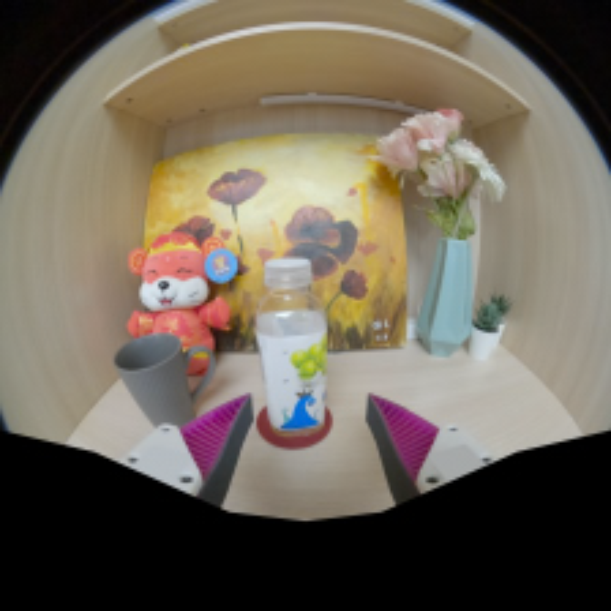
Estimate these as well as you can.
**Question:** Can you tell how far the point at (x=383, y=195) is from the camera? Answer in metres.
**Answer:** 0.36 metres

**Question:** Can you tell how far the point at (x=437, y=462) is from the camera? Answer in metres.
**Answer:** 0.07 metres

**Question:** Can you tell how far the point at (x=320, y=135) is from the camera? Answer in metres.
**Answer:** 0.36 metres

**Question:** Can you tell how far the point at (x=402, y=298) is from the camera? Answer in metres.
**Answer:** 0.39 metres

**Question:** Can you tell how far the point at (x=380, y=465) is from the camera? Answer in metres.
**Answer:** 0.19 metres

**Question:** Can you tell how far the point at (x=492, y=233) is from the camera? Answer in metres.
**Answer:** 0.39 metres

